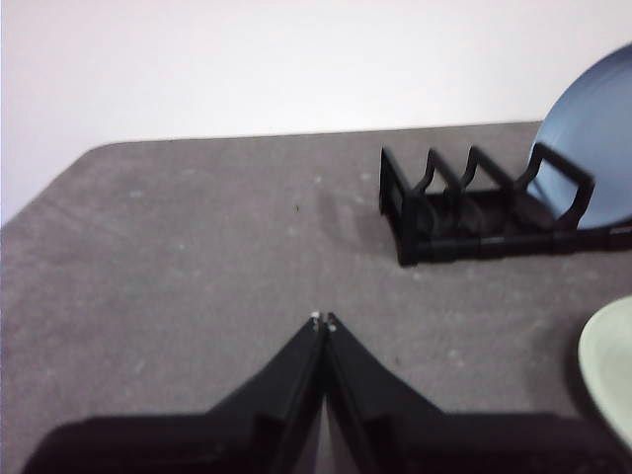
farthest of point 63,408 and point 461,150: Point 461,150
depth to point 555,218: 18 inches
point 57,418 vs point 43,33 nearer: Point 57,418
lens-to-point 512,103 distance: 31 inches
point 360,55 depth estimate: 29 inches
